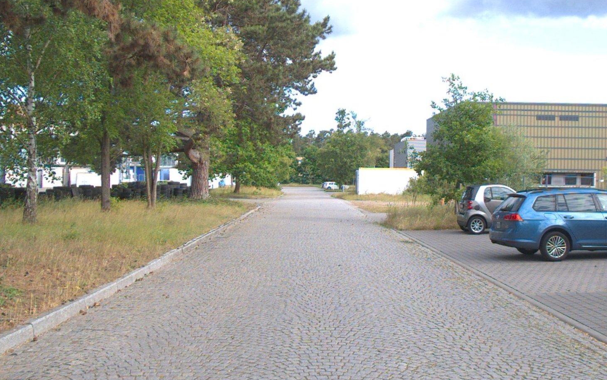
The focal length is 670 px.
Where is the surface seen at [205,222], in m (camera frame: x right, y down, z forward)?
(-3.15, 0.99, 21.81)

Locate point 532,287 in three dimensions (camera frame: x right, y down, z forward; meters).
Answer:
(3.71, 1.50, 10.77)

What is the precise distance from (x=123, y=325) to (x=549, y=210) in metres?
10.1

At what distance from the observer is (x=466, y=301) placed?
9075 millimetres

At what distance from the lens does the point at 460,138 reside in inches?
994

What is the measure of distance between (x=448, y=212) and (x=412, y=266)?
41.4 feet

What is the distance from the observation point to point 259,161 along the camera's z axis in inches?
2652

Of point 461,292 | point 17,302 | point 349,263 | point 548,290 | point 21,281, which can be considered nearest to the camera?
point 17,302

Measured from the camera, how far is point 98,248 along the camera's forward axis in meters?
12.6

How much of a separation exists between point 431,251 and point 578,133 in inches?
2641

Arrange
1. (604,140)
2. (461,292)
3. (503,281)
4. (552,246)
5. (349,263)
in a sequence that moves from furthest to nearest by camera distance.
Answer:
(604,140) > (552,246) > (349,263) > (503,281) > (461,292)

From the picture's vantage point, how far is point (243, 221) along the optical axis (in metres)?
27.7

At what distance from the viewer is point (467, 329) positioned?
23.8 ft

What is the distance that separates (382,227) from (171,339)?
1890 centimetres

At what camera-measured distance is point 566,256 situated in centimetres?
1454

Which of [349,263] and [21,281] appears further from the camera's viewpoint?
[349,263]

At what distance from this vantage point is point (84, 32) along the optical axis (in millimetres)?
17717

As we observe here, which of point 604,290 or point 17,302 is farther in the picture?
point 604,290

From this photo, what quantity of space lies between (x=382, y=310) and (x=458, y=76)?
19.2 m

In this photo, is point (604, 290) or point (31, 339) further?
point (604, 290)

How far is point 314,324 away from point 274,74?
21198mm

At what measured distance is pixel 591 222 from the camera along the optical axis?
1426 centimetres

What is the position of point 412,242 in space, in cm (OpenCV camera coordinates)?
(313, 143, 1919)
